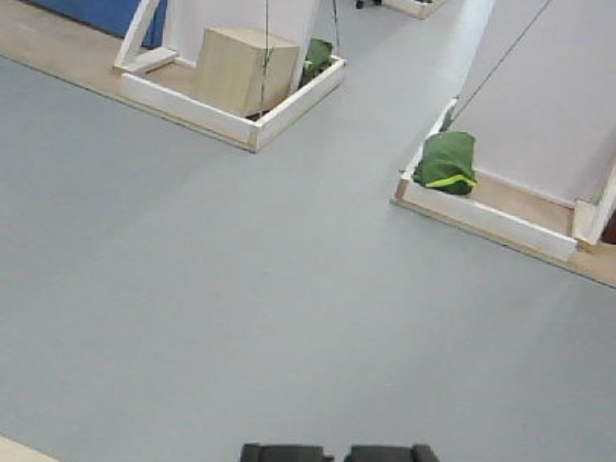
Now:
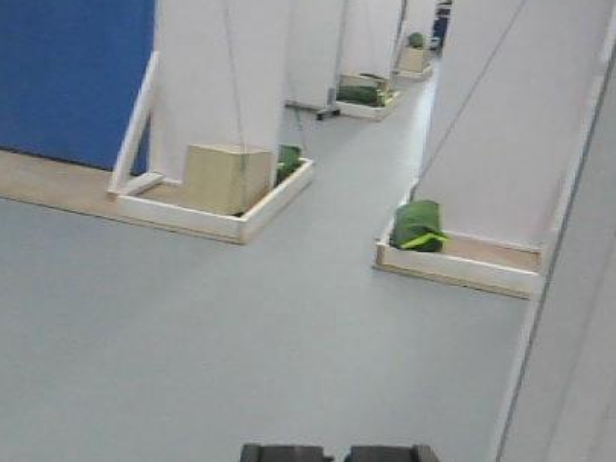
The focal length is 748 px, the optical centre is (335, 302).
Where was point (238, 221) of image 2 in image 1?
[251, 125]
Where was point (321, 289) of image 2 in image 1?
[332, 221]
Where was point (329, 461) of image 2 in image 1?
on the gripper
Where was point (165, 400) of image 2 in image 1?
[140, 339]
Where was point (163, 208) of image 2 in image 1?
[171, 97]
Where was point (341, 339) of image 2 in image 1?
[345, 287]
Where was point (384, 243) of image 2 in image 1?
[407, 177]
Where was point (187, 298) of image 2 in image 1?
[184, 212]
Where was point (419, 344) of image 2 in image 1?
[428, 304]
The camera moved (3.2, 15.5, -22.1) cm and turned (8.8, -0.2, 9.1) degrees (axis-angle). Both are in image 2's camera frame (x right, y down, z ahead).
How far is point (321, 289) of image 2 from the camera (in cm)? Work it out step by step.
In image 1: (332, 221)
Lens distortion: small
Without the rotation = (332, 221) rotated by (-8.8, 0.2, -9.1) degrees = (331, 337)
Shift in y = 337 - 289 = 48 px
Pixels from centre = 337 - 302 = 35 px
Depth = (focal length * move down - pixels from centre * move ahead) / shift = (748 * 15.5 - 35 * (-22.1)) / 48 = (11594 - (-773.5)) / 48 = 12367.5 / 48 = 257.7 cm
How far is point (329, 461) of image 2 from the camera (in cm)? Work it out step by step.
In image 1: it moves with the camera, so can't triangulate
Depth by eye: about 11.1 cm
